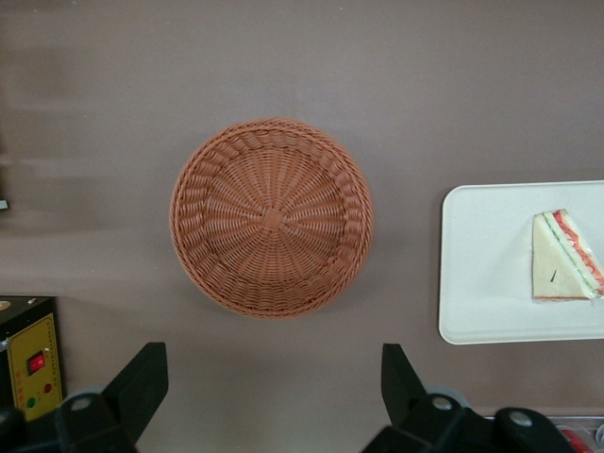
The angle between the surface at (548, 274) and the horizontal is 84 degrees.
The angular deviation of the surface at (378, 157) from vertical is 90 degrees.
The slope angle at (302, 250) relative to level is 1 degree.
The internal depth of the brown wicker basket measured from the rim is 1.8 in.
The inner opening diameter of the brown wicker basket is 10.7 in.
